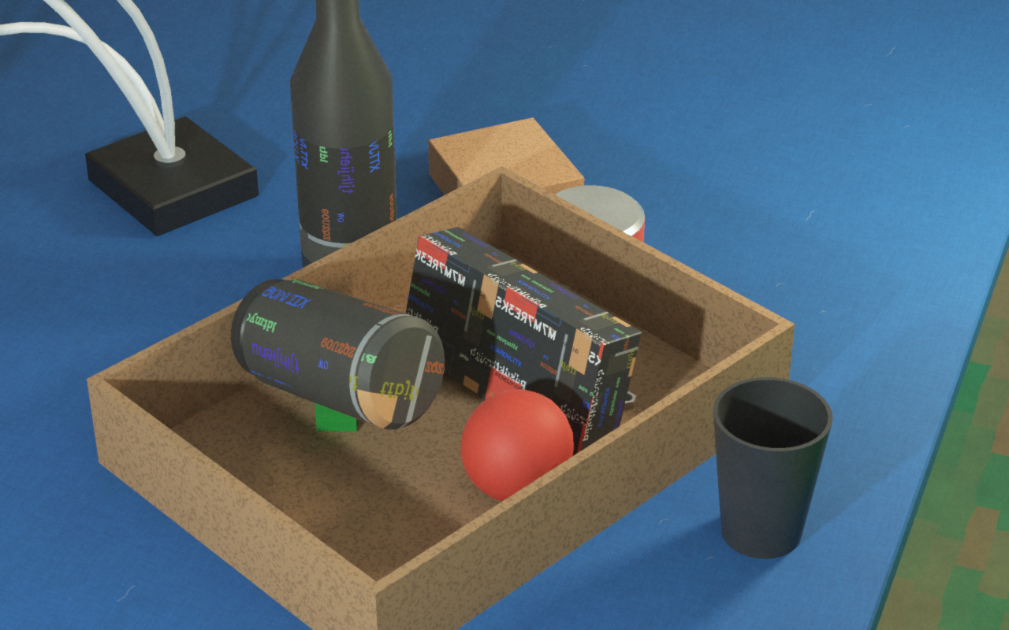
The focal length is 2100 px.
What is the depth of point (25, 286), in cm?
166.9
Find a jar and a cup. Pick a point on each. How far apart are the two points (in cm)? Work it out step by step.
Jar: pixel (339, 351), depth ≈ 140.9 cm
Cup: pixel (768, 476), depth ≈ 135.7 cm
Difference in the image plane ≈ 29.2 cm
Depth difference = 140.9 - 135.7 = 5.2 cm
Straight-line distance = sqrt(difference in the image plane^2 + depth difference^2) = sqrt(29.2^2 + 5.2^2) = 29.7 cm
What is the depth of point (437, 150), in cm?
177.1
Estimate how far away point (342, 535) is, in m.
1.425
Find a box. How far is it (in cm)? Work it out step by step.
Pixel: (522, 331)
Edges: (481, 396), (549, 279)
Span in pixels = sqrt((549 - 481)^2 + (396 - 279)^2) = 135 px
Physical span ≈ 10.0 cm
Distance = focal length * physical span / span in pixels = 2100 * 10.0 / 135 = 155.6 cm
